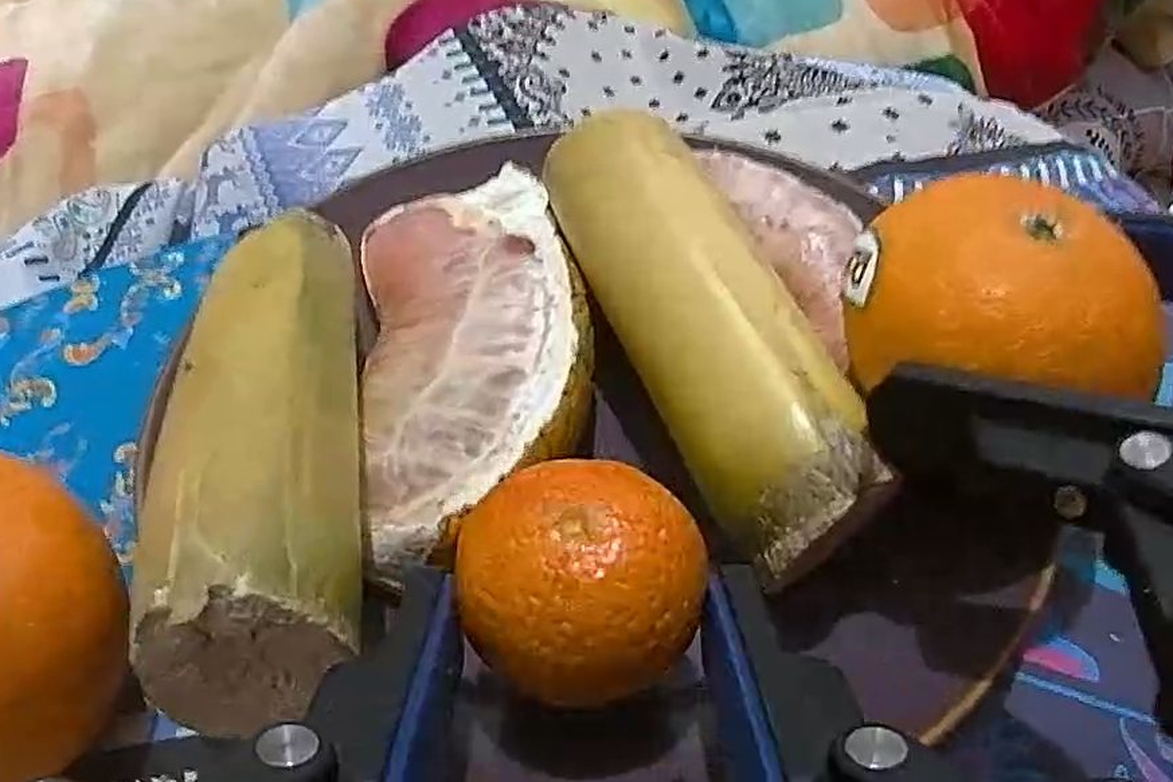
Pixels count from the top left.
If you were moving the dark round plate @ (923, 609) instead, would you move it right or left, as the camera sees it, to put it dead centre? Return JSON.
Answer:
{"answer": "left"}
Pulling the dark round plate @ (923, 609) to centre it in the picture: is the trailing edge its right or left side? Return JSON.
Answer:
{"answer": "right"}
